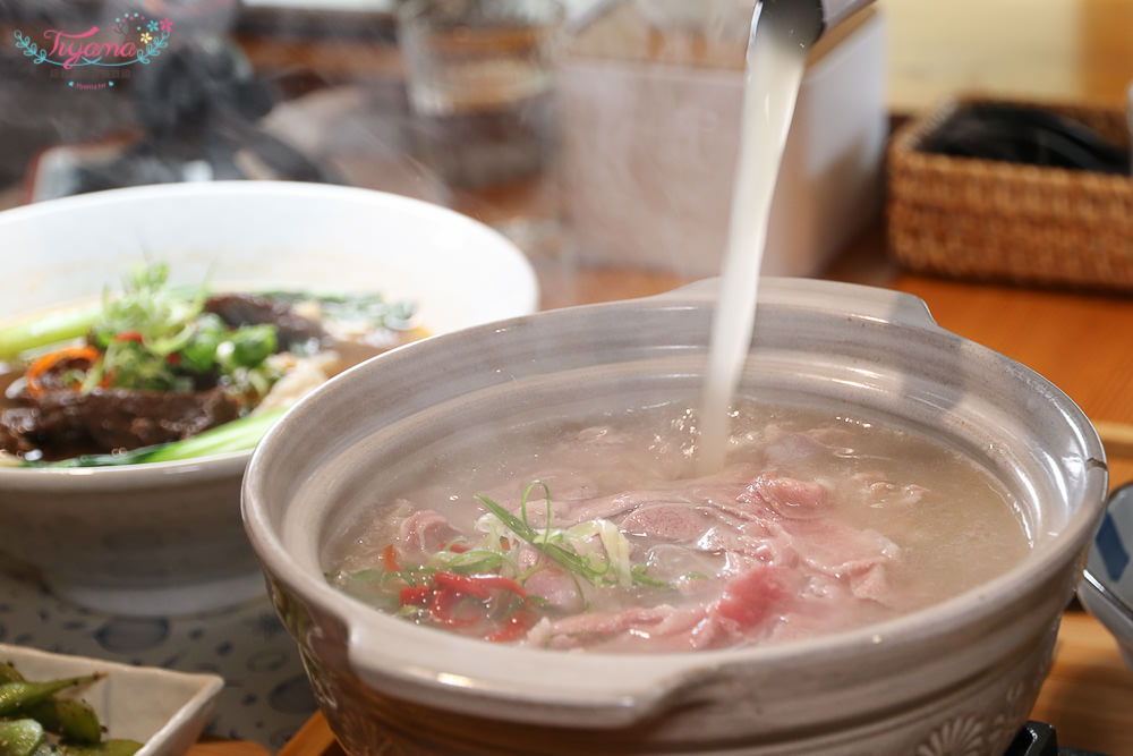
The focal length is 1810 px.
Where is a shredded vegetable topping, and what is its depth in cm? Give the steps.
Pixel: (499, 572)
Opposite edges: (339, 586), (628, 552)
Span in pixels = √((628 - 339)² + (586 - 552)²) = 291 px
Actual span ≈ 7.7 cm
Distance = focal length × actual span / span in pixels = 1810 × 7.7 / 291 = 47.9 cm
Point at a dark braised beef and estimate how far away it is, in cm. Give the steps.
Pixel: (266, 315)
Opposite edges: (206, 299), (329, 337)
Span in pixels = √((329 - 206)² + (337 - 299)²) = 129 px
Actual span ≈ 5.0 cm
Distance = focal length × actual span / span in pixels = 1810 × 5.0 / 129 = 70.2 cm
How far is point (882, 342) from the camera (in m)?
0.52
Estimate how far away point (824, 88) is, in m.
0.82
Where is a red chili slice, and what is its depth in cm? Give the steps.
Pixel: (52, 362)
Opposite edges: (25, 380), (93, 347)
Span in pixels = √((93 - 25)² + (380 - 347)²) = 76 px
Actual span ≈ 2.9 cm
Distance = focal length × actual span / span in pixels = 1810 × 2.9 / 76 = 69.1 cm
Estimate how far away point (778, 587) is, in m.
0.47
